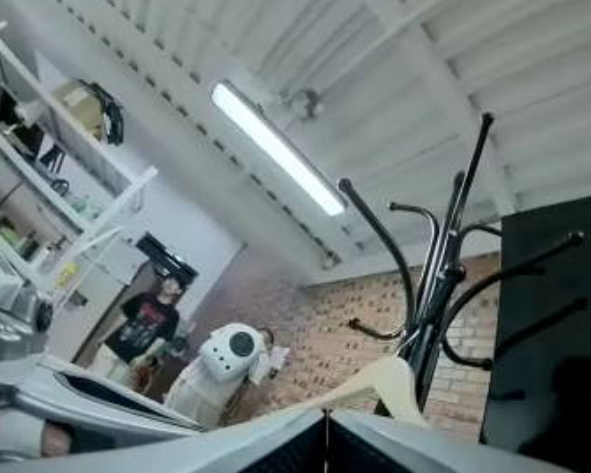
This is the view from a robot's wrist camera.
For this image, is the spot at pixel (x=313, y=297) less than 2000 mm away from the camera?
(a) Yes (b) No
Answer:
b
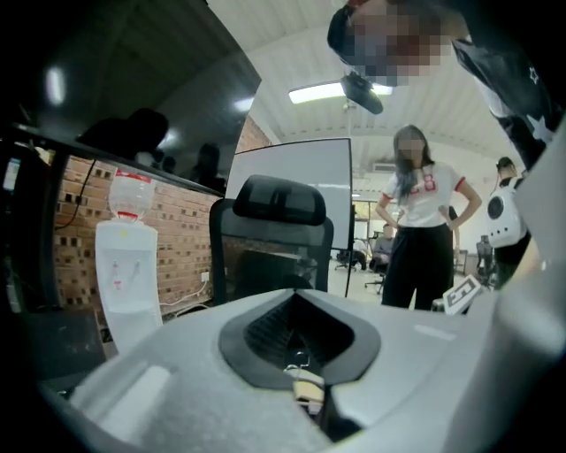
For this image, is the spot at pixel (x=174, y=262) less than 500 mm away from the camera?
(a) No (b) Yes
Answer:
a
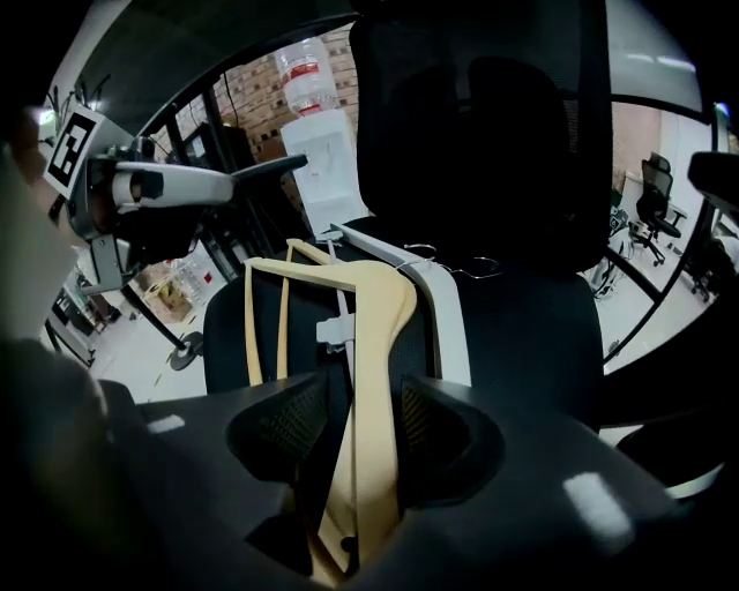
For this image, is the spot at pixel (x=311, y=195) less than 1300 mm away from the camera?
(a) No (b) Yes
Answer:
b
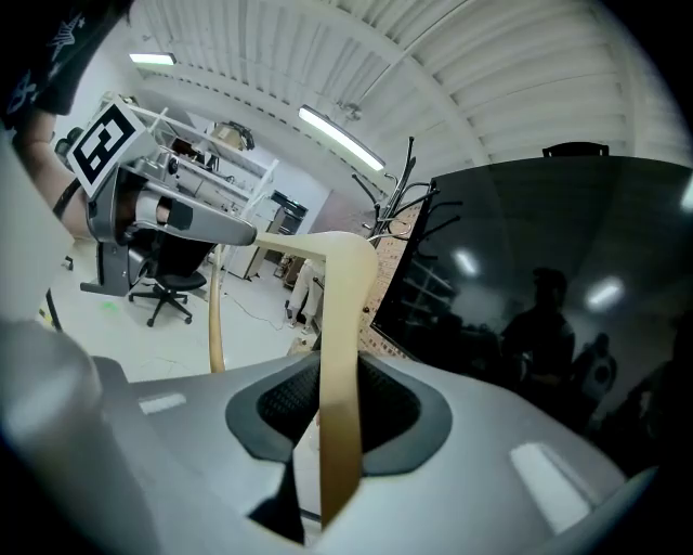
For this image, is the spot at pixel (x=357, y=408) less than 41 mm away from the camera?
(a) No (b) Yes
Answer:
a
